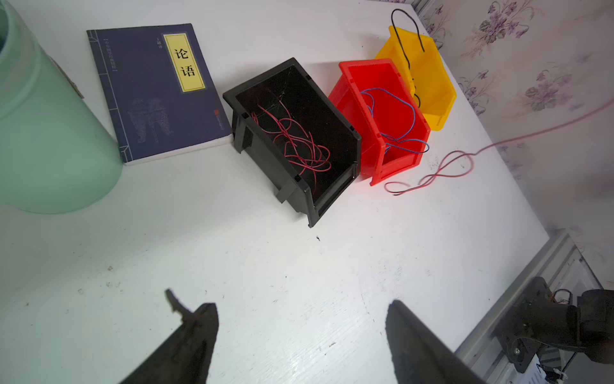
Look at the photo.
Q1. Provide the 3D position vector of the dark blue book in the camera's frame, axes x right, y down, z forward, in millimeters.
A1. (-174, -86, 281)

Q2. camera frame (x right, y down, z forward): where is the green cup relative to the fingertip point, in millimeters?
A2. (-195, -71, 78)

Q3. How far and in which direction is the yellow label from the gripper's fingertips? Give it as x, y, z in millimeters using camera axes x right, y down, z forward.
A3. (-179, -240, 218)

